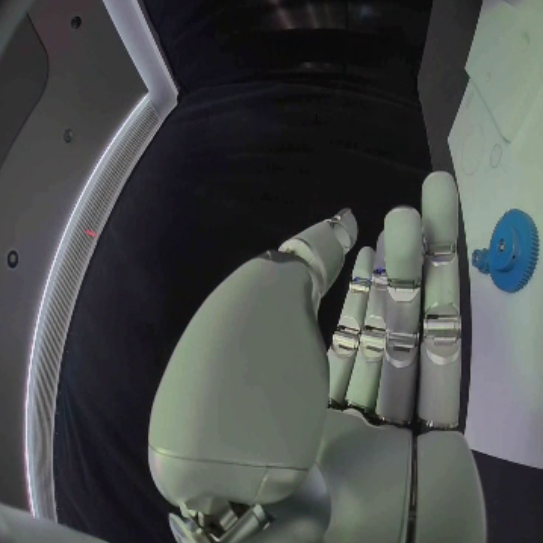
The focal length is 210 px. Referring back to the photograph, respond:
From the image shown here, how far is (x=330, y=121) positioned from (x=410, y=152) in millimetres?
364

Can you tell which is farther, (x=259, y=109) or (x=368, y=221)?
(x=259, y=109)

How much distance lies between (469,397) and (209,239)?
31.82 inches

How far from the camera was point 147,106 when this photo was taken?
1.272 m

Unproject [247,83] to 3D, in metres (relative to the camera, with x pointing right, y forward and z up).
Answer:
(-0.185, 1.130, 0.960)

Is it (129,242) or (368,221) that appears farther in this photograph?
(129,242)

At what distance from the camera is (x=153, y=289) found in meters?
0.788

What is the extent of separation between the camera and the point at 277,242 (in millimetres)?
682

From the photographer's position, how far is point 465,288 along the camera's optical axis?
0.183m

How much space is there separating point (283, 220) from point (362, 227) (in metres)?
0.266

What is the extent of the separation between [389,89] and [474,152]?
0.967 metres

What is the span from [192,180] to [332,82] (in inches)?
33.00

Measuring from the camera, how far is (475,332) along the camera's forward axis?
14.8cm

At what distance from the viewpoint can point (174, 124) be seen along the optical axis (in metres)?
1.228

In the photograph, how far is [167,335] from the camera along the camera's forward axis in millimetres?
707

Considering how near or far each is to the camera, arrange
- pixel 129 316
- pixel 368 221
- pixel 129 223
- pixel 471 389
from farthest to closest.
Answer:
pixel 129 223, pixel 129 316, pixel 368 221, pixel 471 389

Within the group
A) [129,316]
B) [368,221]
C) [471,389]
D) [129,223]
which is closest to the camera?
[471,389]

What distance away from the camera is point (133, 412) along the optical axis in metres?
0.650

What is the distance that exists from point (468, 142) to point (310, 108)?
854 mm

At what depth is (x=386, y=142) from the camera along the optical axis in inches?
27.38

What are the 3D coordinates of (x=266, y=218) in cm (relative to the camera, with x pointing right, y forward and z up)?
(-1.8, 72.9, 15.1)

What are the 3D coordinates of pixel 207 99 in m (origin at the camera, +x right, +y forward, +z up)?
(-0.459, 1.210, 0.937)

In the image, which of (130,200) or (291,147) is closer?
(291,147)
